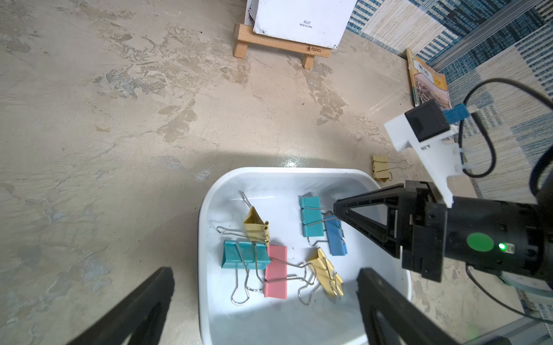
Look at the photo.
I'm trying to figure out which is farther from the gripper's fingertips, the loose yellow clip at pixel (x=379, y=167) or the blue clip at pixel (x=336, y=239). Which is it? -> loose yellow clip
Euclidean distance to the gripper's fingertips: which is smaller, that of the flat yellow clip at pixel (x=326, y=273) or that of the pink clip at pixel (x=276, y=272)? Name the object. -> pink clip
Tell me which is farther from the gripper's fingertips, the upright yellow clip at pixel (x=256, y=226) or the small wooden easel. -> small wooden easel
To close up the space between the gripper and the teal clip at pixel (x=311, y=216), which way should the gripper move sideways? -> right
